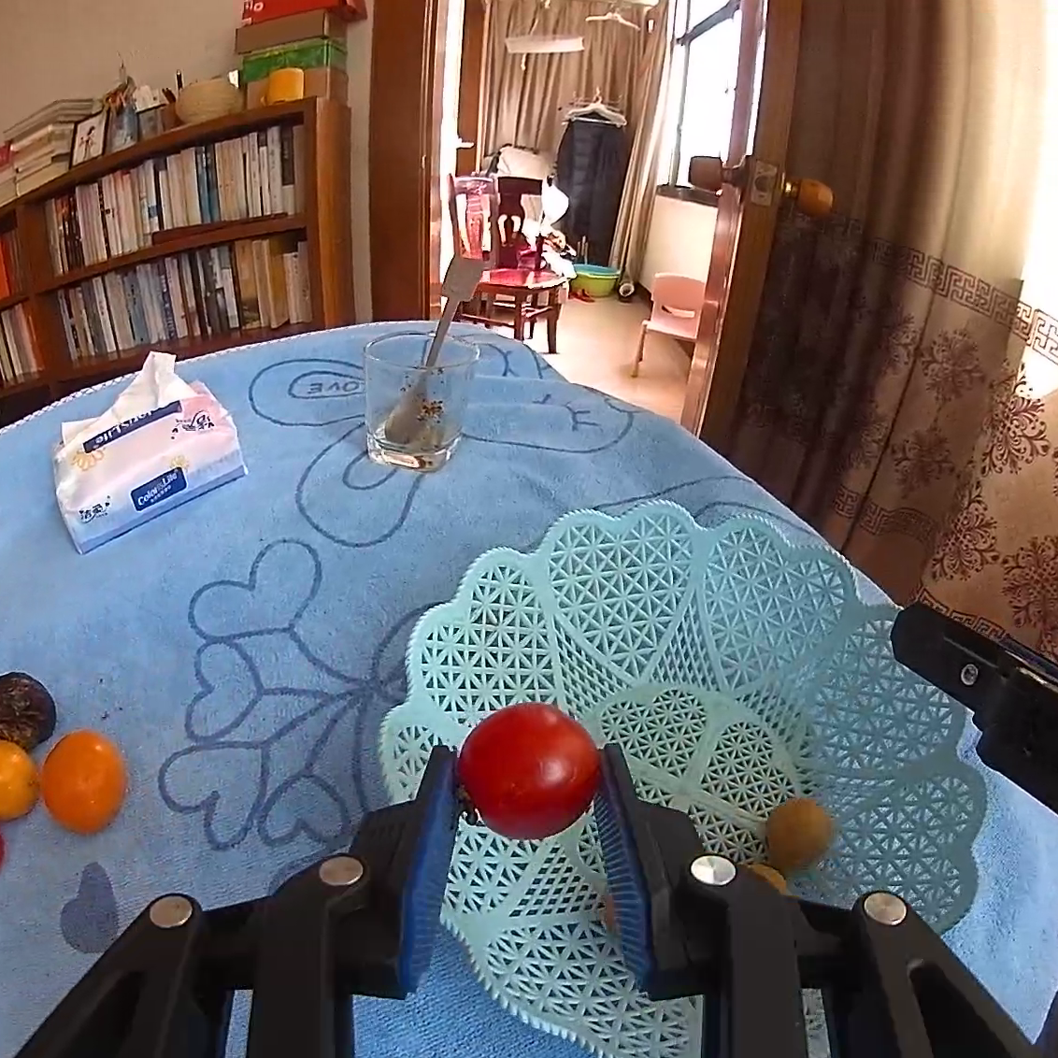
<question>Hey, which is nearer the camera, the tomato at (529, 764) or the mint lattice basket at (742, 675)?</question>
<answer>the tomato</answer>
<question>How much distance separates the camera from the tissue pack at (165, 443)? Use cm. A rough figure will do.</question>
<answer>29 centimetres</answer>
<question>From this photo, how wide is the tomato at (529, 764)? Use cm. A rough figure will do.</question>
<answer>3 centimetres</answer>
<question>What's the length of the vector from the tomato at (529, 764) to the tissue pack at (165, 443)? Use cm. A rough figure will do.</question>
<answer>32 centimetres</answer>
